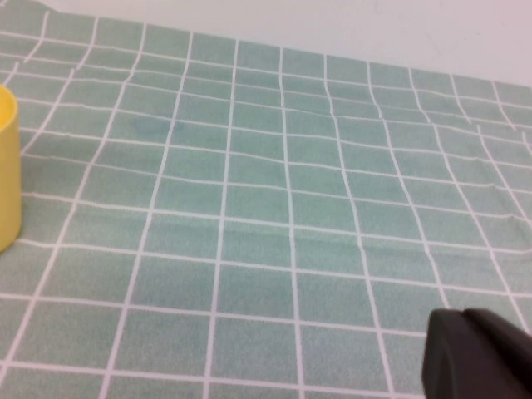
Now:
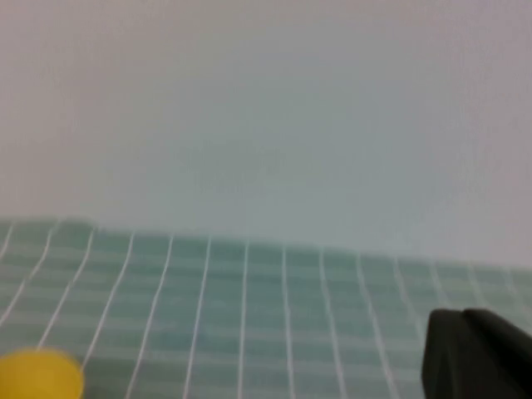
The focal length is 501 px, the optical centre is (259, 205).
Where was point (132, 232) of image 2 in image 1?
[96, 16]
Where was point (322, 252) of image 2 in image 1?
[325, 54]
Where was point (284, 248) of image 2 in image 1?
[281, 47]
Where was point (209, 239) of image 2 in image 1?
[192, 32]
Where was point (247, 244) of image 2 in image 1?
[237, 40]
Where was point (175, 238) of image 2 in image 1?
[150, 26]
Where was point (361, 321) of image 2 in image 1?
[369, 124]
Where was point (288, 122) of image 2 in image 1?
out of view
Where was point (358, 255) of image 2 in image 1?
[370, 61]
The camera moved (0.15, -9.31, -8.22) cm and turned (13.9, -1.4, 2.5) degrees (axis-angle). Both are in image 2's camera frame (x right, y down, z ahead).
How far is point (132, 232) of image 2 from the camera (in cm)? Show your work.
Match in image 1: (96, 16)
Lens distortion: small
Without the rotation = (96, 16) rotated by (-13.9, 1.4, -2.5) degrees = (113, 153)
Disparity in y = 153 − 232 = -79 px
Pixels from centre = 153 − 205 = -52 px
Depth = (focal length × move down − pixels from centre × move ahead) / disparity = (501 × (-9.31) − (-52) × (-8.22)) / (-79) = (-4664.31 − 427.44) / (-79) = -5091.75 / (-79) = 64.5 cm
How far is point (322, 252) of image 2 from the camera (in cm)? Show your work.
Match in image 1: (325, 54)
Lens distortion: small
Without the rotation = (325, 54) rotated by (-13.9, 1.4, -2.5) degrees = (331, 177)
Disparity in y = 177 − 252 = -75 px
Pixels from centre = 177 − 205 = -28 px
Depth = (focal length × move down − pixels from centre × move ahead) / disparity = (501 × (-9.31) − (-28) × (-8.22)) / (-75) = (-4664.31 − 230.16) / (-75) = -4894.47 / (-75) = 65.3 cm
